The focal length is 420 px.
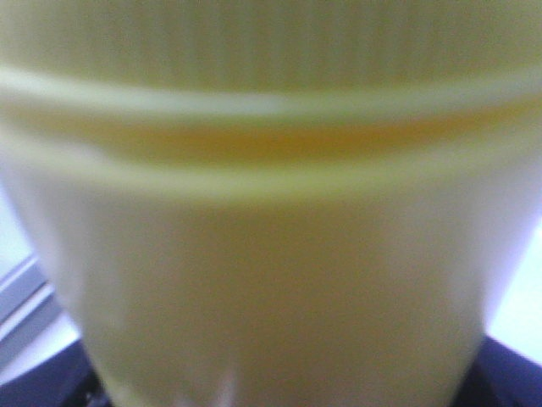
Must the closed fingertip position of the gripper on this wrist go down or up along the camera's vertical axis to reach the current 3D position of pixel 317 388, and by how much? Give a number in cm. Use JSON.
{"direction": "down", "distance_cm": 5.4}

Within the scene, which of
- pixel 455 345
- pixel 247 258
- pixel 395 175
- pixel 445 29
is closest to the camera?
pixel 455 345

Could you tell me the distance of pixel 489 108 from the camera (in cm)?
36.7

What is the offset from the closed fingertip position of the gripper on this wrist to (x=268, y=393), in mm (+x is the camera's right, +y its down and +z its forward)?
(-3, 55, 67)

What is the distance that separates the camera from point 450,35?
0.372m

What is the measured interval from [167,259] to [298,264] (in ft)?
0.287

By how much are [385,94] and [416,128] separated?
42mm

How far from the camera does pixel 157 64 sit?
0.403 metres

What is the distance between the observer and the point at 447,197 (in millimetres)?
331

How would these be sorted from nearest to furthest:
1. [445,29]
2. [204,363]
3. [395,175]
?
[204,363]
[395,175]
[445,29]

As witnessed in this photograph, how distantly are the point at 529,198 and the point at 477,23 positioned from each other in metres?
0.159

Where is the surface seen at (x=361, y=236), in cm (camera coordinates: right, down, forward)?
(6.4, 3.0, 28.8)

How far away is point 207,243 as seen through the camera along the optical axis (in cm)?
28.2

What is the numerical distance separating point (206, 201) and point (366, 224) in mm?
116

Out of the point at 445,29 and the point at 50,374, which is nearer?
the point at 50,374

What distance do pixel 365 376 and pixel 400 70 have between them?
1.169 ft

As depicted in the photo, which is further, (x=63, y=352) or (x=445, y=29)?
(x=445, y=29)

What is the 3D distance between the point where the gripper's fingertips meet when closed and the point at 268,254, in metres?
0.158

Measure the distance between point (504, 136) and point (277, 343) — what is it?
0.271m

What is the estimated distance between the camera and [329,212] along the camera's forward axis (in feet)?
0.983

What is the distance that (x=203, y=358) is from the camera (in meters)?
0.082

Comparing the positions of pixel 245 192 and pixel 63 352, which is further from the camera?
pixel 245 192

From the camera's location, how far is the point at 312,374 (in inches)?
7.58

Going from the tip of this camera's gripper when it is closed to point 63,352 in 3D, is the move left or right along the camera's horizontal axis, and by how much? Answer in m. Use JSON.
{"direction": "left", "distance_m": 0.052}

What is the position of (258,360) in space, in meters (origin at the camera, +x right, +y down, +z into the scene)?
(-0.005, 0.081, 0.204)

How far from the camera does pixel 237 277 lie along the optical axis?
26.5 cm

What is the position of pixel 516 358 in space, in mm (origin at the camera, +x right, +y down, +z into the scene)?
(58, 39, 99)
